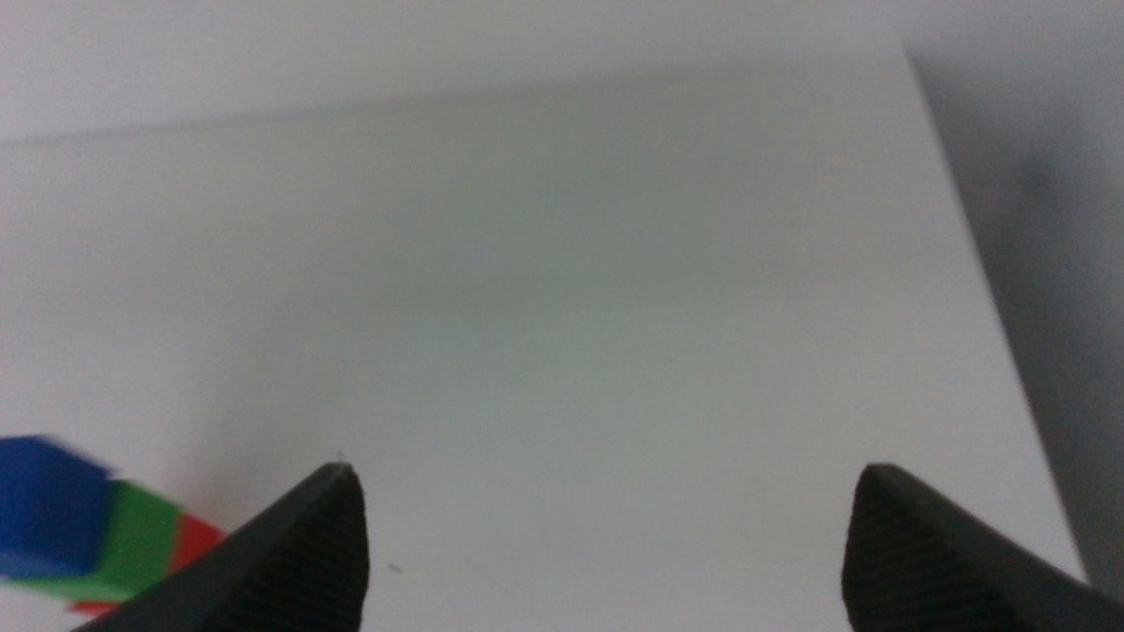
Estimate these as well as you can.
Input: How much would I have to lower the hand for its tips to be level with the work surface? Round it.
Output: The tips are 34cm up.
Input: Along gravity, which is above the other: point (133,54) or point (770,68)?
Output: Point (133,54) is higher.
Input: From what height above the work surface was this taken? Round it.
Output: It's 46cm up.
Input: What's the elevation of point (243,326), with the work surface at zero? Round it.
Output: It's 0cm up.
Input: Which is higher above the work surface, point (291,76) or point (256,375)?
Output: It's point (291,76).
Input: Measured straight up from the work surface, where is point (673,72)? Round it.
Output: It's 3cm up.
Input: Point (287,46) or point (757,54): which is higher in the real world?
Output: It's point (287,46).
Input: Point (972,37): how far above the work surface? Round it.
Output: It's 5cm up.
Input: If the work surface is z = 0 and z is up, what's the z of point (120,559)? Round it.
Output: It's 10cm up.
